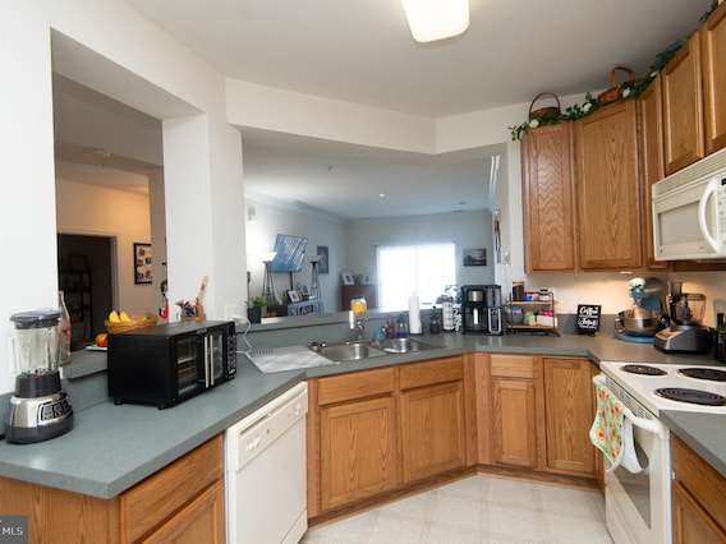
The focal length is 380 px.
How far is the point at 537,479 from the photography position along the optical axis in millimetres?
2387

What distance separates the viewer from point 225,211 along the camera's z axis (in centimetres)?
222

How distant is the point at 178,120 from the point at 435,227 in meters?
6.50

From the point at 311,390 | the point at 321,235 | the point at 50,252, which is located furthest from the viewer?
the point at 321,235

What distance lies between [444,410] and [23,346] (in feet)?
6.67

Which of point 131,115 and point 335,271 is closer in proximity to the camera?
point 131,115

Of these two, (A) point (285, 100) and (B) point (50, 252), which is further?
(A) point (285, 100)

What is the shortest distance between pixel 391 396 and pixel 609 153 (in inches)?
73.3

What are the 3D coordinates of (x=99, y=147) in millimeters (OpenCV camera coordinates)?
(-2075, -978, 2937)

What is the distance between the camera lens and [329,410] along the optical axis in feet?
6.47

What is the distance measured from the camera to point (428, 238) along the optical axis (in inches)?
321

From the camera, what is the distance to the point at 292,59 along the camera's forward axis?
2.09 m

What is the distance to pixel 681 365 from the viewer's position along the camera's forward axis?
185 cm

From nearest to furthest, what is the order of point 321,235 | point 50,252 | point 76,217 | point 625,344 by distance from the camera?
point 50,252, point 625,344, point 76,217, point 321,235

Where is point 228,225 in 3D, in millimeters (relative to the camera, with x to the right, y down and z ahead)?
(-799, -275, 2237)

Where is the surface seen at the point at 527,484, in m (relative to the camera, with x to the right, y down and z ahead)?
(0.99, 1.29, 2.37)

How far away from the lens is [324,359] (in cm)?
211

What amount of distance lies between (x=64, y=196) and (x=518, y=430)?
204 inches

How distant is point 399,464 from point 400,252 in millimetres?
6494

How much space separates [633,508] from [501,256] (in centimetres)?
223

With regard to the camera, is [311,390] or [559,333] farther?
[559,333]

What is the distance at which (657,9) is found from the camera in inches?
72.4

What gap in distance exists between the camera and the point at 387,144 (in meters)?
2.81
